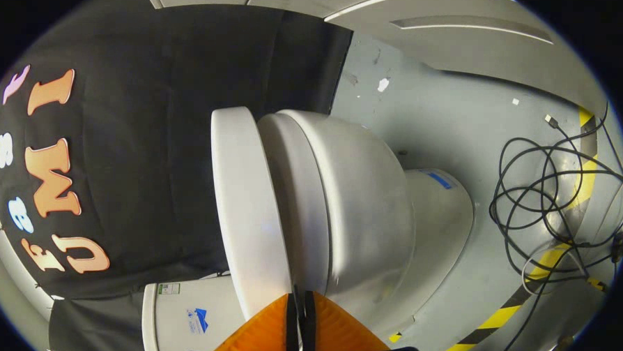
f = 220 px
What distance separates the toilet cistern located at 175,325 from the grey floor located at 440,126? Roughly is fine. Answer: Approximately 83 centimeters.
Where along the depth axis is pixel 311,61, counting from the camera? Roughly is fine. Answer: Approximately 94 centimeters.
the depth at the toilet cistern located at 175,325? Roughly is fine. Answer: Approximately 36 centimeters.
